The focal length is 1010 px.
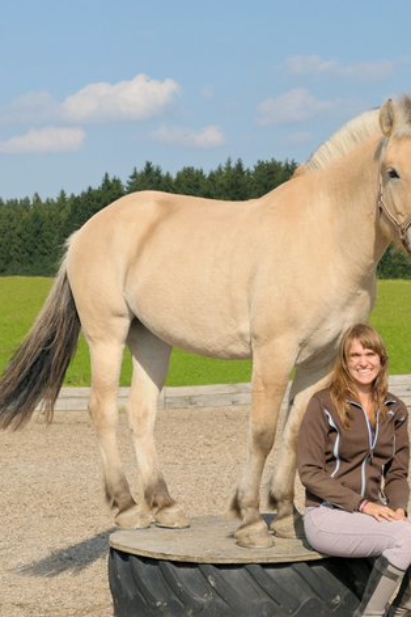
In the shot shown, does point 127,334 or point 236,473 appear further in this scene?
point 236,473

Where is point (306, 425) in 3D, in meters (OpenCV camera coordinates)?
(0.44, 0.50, 4.34)

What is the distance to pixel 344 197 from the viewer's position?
15.1 feet

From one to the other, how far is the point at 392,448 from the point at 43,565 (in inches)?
103

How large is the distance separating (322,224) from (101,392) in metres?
1.61

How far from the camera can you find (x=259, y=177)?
42.5 metres

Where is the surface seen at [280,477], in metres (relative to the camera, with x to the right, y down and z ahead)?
(0.37, 0.83, 4.96)

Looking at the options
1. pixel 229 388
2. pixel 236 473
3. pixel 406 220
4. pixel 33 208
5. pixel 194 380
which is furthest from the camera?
pixel 33 208

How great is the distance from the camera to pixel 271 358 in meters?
4.48

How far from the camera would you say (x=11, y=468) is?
30.3 ft

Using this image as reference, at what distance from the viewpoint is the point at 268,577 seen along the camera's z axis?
172 inches

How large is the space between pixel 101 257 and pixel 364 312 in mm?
1589

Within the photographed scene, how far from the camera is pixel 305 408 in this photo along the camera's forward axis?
483cm

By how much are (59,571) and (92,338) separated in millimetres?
1456

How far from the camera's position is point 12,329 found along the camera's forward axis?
70.6 feet

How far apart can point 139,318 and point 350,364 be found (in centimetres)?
146

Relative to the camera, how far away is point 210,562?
4.38 metres

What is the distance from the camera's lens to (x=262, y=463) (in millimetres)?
4627

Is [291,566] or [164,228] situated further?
[164,228]

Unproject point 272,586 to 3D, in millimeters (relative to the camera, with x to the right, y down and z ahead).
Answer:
(293, 1206, 4374)

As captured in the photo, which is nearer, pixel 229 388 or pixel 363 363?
pixel 363 363

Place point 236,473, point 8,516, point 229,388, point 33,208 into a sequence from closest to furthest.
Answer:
1. point 8,516
2. point 236,473
3. point 229,388
4. point 33,208

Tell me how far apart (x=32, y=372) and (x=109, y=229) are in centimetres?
101
